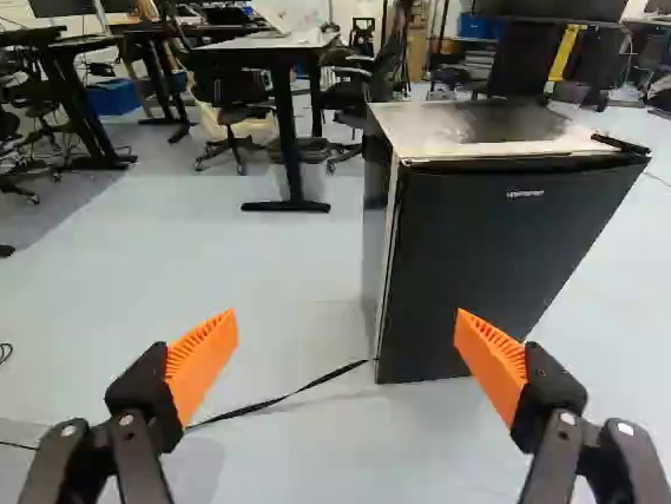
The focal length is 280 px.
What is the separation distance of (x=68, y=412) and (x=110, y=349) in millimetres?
229

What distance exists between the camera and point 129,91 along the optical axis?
393.9 centimetres

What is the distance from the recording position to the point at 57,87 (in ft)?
6.423

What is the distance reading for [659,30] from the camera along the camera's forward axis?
381.1 cm

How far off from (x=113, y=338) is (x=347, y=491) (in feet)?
3.398

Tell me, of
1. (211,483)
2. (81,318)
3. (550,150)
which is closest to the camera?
(550,150)

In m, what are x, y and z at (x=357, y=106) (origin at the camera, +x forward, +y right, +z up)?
(1.878, 0.151, 0.970)

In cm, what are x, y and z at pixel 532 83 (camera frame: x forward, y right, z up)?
(348.5, 253.5, 217.4)

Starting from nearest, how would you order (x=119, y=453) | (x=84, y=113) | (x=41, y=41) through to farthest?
(x=119, y=453), (x=41, y=41), (x=84, y=113)

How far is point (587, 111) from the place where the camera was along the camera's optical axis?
3.449 m

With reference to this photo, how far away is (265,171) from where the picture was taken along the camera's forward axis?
2261 millimetres

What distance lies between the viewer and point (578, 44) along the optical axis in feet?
10.923

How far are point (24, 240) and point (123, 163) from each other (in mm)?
1042

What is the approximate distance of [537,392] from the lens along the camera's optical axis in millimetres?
107

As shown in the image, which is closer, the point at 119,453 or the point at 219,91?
the point at 119,453

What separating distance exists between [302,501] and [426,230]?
75.8 cm

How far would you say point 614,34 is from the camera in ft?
9.847

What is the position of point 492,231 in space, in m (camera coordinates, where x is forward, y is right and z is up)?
(0.550, 0.314, 0.040)

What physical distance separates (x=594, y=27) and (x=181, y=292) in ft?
16.654

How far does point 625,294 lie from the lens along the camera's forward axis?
1.173 m

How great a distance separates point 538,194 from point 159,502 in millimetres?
621

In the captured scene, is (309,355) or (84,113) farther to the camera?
(84,113)

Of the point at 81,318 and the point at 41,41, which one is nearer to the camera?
the point at 81,318
